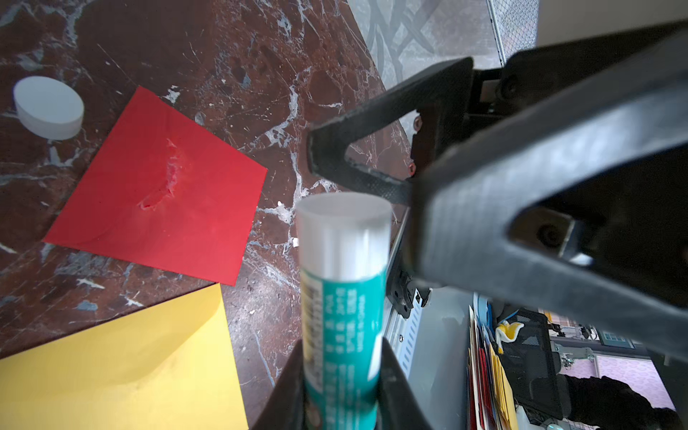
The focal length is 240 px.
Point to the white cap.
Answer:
(48,106)

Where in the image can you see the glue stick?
(343,297)

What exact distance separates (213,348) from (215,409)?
3.9cm

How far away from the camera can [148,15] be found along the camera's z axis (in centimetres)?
18.8

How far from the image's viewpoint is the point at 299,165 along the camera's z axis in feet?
0.93

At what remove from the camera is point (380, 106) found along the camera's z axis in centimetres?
8.8

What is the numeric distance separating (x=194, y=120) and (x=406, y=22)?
1.635 feet

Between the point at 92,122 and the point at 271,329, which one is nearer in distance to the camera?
the point at 92,122

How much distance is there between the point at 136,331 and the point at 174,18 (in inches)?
9.01

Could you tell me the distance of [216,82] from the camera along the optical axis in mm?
222

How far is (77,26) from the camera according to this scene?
15.5cm

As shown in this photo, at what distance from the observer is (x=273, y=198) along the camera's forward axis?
0.811 feet

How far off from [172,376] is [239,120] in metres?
0.20

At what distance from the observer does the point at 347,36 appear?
424 mm

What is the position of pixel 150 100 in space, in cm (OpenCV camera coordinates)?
(-13.9, -7.7, 17.5)

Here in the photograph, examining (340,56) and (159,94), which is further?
(340,56)

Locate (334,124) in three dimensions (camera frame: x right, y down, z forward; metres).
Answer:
(-0.003, -0.029, 0.084)

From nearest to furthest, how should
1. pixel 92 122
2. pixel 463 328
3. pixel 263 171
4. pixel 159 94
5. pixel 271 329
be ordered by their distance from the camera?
pixel 92 122 < pixel 159 94 < pixel 271 329 < pixel 263 171 < pixel 463 328

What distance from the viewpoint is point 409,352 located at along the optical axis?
38.7 centimetres
